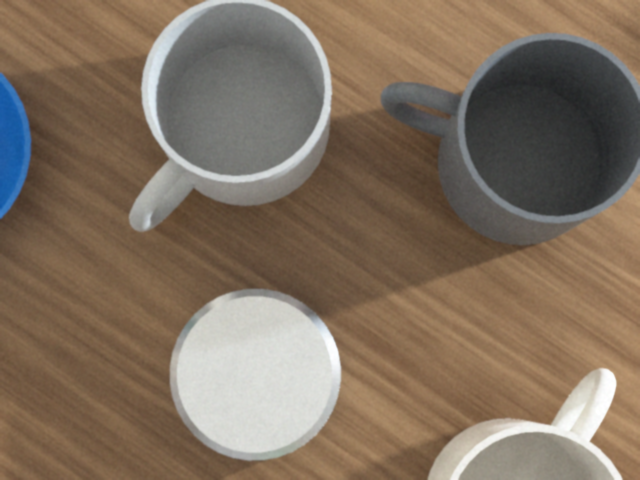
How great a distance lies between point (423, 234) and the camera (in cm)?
67.7

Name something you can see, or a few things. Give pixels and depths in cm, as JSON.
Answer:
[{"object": "can", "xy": [255, 374], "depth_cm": 63.5}]

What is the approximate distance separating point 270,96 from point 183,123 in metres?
0.048

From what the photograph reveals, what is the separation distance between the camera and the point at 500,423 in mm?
626

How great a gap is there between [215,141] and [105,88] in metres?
0.066

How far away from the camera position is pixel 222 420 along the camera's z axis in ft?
2.074

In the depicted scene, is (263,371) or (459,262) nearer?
(263,371)

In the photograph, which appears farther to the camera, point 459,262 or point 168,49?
point 459,262

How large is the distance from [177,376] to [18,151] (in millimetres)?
144

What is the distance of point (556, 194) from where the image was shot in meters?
0.676

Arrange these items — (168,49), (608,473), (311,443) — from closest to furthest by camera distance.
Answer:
1. (608,473)
2. (168,49)
3. (311,443)

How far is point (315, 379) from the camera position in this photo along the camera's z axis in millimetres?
634

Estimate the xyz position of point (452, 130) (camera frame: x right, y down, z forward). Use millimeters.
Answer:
(63, -52, 609)

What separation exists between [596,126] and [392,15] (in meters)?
0.124

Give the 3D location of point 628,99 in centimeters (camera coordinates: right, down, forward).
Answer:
(14.4, -6.6, 60.1)

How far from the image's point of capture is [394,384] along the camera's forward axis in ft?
2.195

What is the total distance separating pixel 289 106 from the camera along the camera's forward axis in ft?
2.233

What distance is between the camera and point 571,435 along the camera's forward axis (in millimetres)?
579
